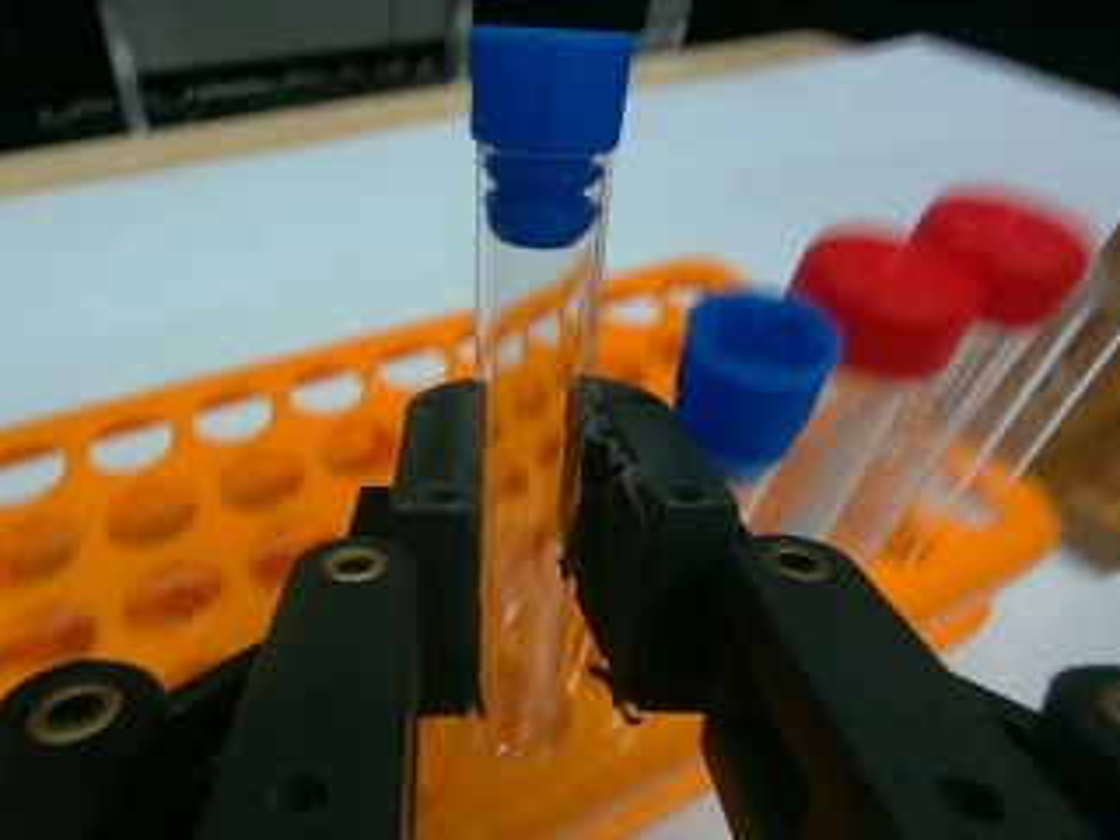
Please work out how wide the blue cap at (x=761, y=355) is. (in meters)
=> 0.015 m
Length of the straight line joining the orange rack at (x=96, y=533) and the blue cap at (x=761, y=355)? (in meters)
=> 0.127 m
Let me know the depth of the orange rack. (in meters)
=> 0.150 m
